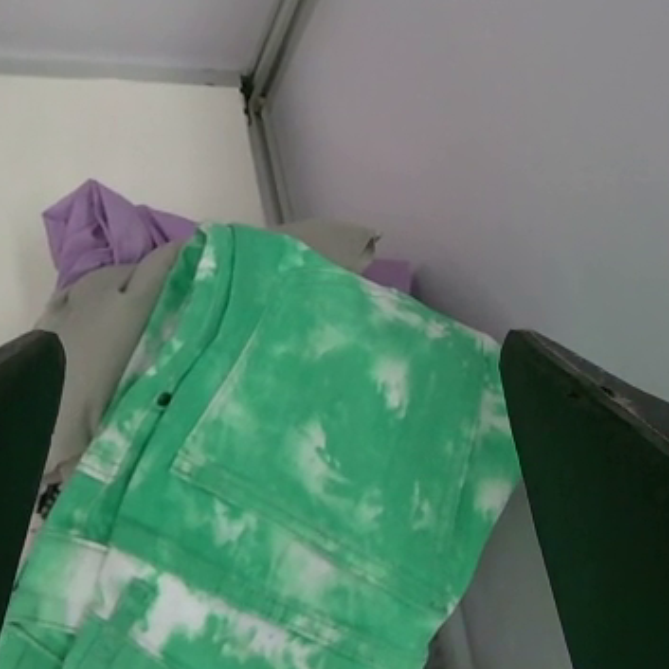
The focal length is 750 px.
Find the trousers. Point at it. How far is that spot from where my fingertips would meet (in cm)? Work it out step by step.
Where the fingertips would meet: pixel (280, 342), depth ~ 14.9 cm
Trousers: pixel (338, 541), depth ~ 37.5 cm
Forward = object depth - fingertip depth = 37.5 - 14.9 = 22.6 cm
Right of the fingertips ~ 2.3 cm
Down from the fingertips ~ 13.2 cm
Distance = sqrt(forward**2 + right**2 + down**2) = sqrt(22.6**2 + 2.3**2 + 13.2**2) = 26.3 cm
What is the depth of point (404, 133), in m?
0.579
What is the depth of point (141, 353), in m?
0.395
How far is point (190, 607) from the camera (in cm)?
35.5
